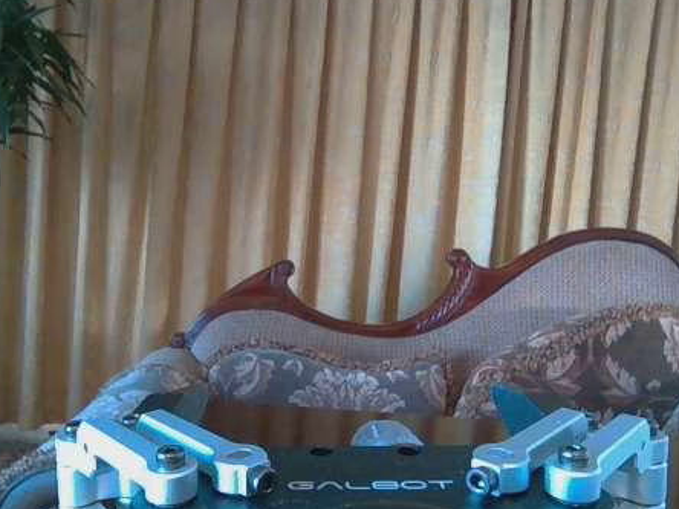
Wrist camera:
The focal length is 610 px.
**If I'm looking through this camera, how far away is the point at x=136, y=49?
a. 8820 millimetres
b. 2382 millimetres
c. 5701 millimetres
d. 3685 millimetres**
b

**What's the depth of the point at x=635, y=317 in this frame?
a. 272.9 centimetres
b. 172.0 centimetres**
b

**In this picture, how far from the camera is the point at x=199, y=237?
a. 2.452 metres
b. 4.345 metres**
a

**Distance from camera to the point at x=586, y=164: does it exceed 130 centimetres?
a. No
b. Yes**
b

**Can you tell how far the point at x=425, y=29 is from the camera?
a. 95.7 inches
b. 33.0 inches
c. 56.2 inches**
a

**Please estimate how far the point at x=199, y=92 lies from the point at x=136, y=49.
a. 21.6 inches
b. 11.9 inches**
b

